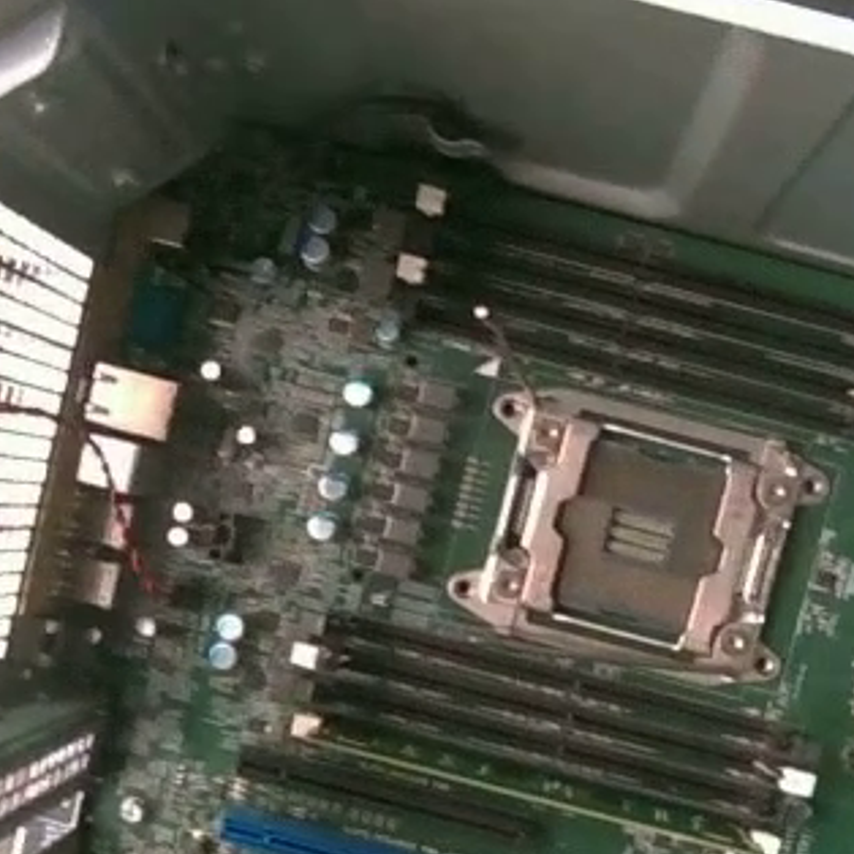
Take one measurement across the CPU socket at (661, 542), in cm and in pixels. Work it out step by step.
Real size ≈ 8.3 cm
Opposite edges: (504, 505), (774, 569)
Size in pixels = √((774 − 504)² + (569 − 505)²) = 277 px
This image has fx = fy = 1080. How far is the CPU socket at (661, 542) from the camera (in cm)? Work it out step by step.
Distance from the camera = focal length × real size / size in pixels = 1080 × 8.3 / 277 = 32.4 cm
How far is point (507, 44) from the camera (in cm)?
23.9
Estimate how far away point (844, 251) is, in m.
0.310
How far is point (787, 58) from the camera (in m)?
0.207
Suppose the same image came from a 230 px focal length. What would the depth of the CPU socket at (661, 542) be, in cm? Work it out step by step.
Distance from the camera = focal length × real size / size in pixels = 230 × 8.3 / 277 = 6.9 cm
